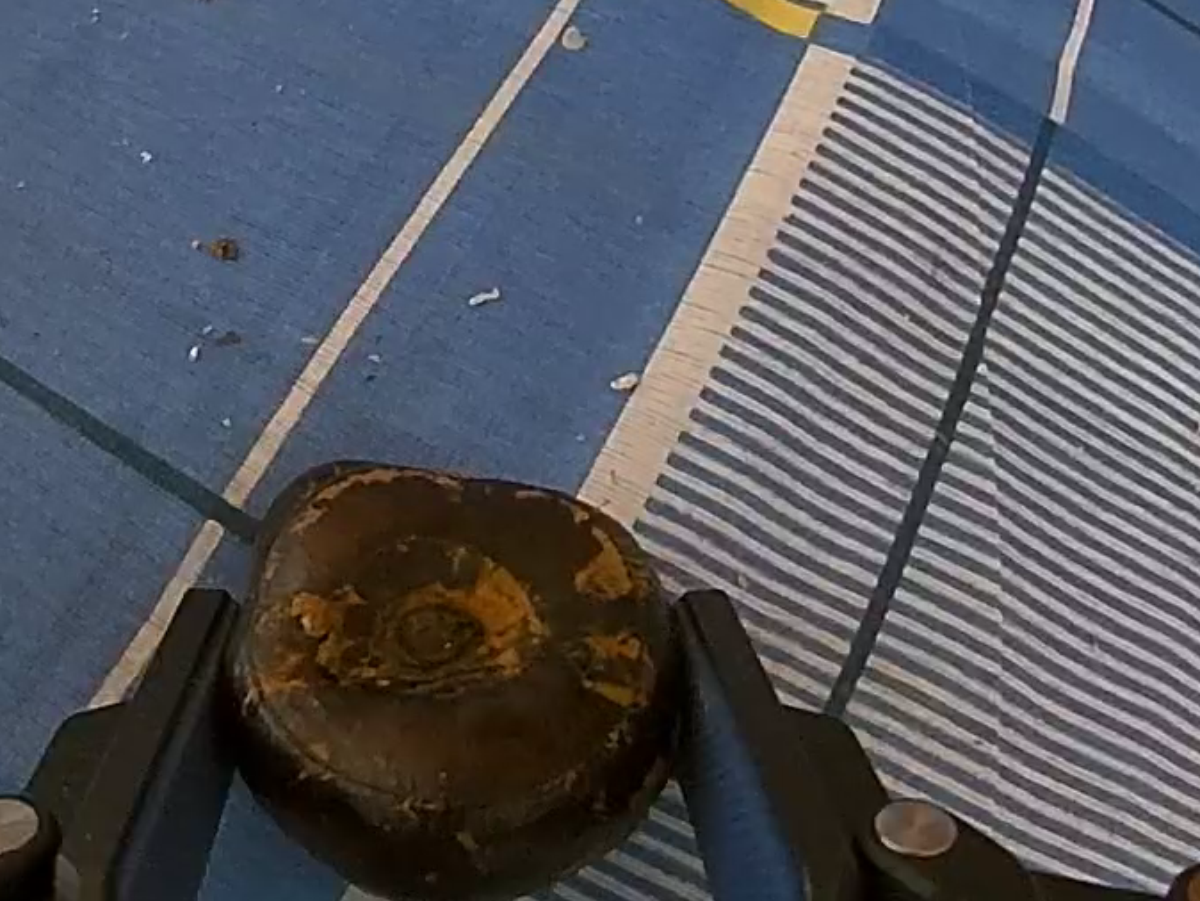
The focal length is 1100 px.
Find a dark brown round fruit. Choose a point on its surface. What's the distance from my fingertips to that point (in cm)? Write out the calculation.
Where the fingertips would meet: at (462, 627), depth ~ 12.9 cm
Dark brown round fruit: at (451, 659), depth ~ 10.2 cm
Ahead = object depth - fingertip depth = 10.2 - 12.9 = -2.7 cm
Right of the fingertips ~ -0.1 cm
Down from the fingertips ~ -0.4 cm
Straight-line distance = sqrt(ahead**2 + right**2 + down**2) = sqrt((-2.7)**2 + (-0.1)**2 + (-0.4)**2) = 2.7 cm
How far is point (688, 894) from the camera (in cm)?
11.3
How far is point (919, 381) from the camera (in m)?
0.141
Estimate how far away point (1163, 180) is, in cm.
15.5
